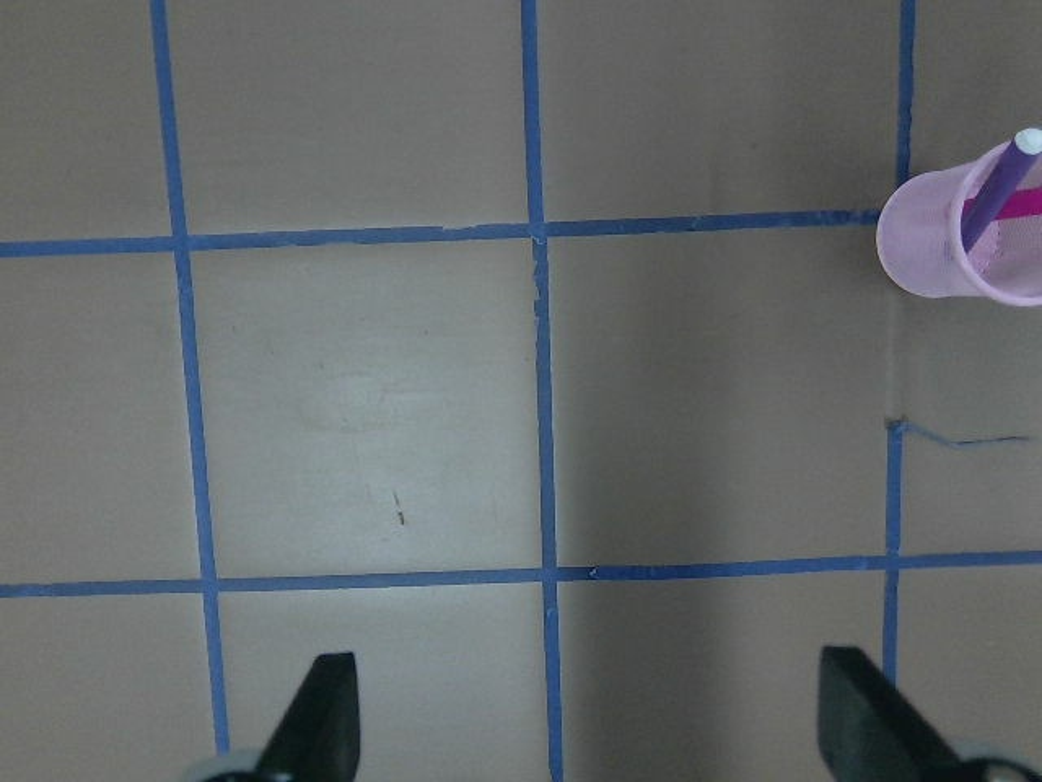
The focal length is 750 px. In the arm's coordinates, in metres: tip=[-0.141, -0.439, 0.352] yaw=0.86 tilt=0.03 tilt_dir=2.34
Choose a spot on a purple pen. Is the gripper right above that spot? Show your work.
Purple pen: pixel (1018, 155)
Spot straight below the gripper: (546, 433)
Error right in the picture ≈ 0.244 m
Error up in the picture ≈ 0.155 m
Picture right, in the arm's axes = (cos(yaw), sin(yaw)) = (cos(0.86), sin(0.86)) = (0.652, 0.758)
Picture up, in the arm's axes = (-sin(yaw), cos(yaw)) = (-0.758, 0.652)
Move = error right * picture right + error up * picture up = 0.244 * (0.652, 0.758) + 0.155 * (-0.758, 0.652) = (0.042, 0.286) m
Target = tip + move = (-0.141, -0.439) + (0.042, 0.286) = (-0.099, -0.153) m
Length of the move = sqrt(0.042^2 + 0.286^2) = 0.289 m
Lined up (within 0.02 m)? 0.289 >= 0.02, so no
